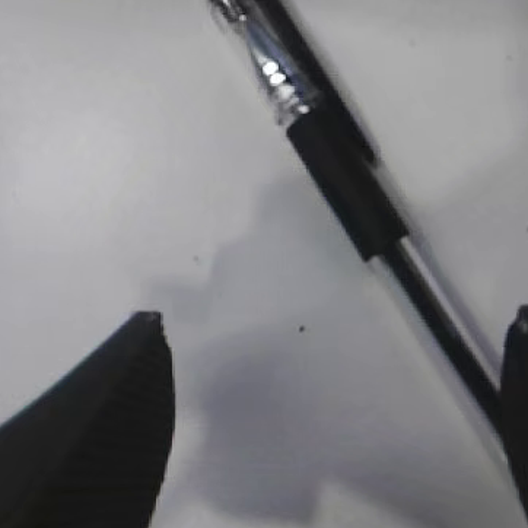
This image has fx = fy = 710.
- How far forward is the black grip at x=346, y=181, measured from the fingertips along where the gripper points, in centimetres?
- 2.5 cm
